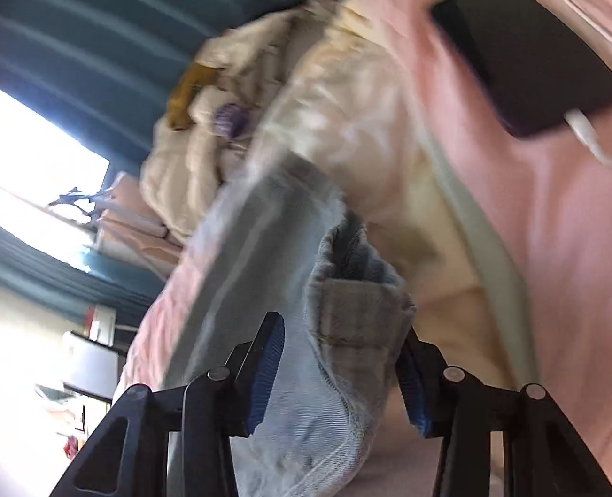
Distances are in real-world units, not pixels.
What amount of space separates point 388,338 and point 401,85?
0.630 ft

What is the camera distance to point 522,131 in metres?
0.090

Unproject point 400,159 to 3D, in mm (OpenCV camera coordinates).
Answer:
(59, -57, 170)

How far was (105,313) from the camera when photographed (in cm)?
152.4

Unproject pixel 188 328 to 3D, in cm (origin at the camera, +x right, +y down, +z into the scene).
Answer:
(-11.2, 7.5, 24.9)

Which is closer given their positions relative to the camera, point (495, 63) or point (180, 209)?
point (495, 63)

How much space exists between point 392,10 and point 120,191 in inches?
54.95

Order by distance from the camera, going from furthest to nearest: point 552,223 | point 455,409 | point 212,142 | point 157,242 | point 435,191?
1. point 157,242
2. point 212,142
3. point 435,191
4. point 552,223
5. point 455,409

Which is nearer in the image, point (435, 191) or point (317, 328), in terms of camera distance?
point (317, 328)

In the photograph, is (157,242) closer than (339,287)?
No

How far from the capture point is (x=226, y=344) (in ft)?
0.720

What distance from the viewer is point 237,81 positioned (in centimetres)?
67.3

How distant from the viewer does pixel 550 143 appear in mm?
81

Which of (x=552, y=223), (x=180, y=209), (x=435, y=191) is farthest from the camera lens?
(x=180, y=209)

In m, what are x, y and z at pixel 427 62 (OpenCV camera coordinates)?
(0.073, -0.117, 0.140)

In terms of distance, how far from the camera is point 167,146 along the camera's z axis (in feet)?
2.999

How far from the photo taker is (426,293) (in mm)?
115

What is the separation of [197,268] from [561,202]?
37.1 cm

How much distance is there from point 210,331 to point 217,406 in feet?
0.563

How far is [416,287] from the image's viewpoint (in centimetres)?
12.0

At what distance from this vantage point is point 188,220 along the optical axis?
0.866m

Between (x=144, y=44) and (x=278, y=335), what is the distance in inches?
50.88

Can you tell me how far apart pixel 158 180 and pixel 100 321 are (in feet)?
3.942
